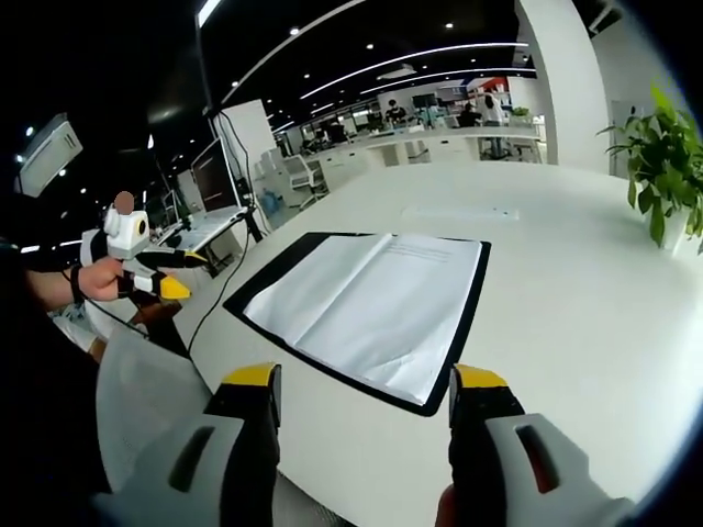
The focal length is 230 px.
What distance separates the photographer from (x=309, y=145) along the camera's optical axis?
462.5 centimetres

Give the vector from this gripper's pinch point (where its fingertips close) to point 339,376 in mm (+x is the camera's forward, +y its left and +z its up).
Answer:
(126, 28, -65)

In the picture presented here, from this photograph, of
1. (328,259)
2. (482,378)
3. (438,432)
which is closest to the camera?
(482,378)

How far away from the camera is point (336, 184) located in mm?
2973

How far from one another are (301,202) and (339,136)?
2139mm

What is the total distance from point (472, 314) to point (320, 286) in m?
0.255

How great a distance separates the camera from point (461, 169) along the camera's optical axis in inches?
31.67

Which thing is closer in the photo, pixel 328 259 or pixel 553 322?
pixel 553 322

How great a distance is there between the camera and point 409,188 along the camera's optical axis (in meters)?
0.751

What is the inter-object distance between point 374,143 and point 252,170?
2.479m

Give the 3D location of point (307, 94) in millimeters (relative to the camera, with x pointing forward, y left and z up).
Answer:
(4338, 1297, 4193)

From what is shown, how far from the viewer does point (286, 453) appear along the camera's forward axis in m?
0.177

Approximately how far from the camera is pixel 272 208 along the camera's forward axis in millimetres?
3893

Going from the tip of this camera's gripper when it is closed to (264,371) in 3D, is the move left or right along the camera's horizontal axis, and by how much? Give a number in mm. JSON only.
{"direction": "left", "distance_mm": 48}

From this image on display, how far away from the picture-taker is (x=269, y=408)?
70mm

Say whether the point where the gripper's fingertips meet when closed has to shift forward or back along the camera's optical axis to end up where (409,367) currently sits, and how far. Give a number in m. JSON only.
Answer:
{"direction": "forward", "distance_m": 0.096}

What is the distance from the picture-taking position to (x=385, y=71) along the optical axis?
4254mm

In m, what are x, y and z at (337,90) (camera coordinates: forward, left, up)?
(4.460, 0.566, 4.386)

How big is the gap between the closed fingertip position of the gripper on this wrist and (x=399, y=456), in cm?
11.8

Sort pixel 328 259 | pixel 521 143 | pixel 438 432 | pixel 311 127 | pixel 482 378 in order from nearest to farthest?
pixel 482 378, pixel 438 432, pixel 328 259, pixel 521 143, pixel 311 127

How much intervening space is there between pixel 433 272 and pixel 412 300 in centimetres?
6.6

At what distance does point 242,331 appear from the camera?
0.367 metres

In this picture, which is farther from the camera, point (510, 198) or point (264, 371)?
point (510, 198)

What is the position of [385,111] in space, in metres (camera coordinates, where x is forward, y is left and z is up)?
(4.728, -0.595, 3.857)

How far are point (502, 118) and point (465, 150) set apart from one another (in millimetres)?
2633

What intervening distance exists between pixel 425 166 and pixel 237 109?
14.857 feet

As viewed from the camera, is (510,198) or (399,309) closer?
(399,309)
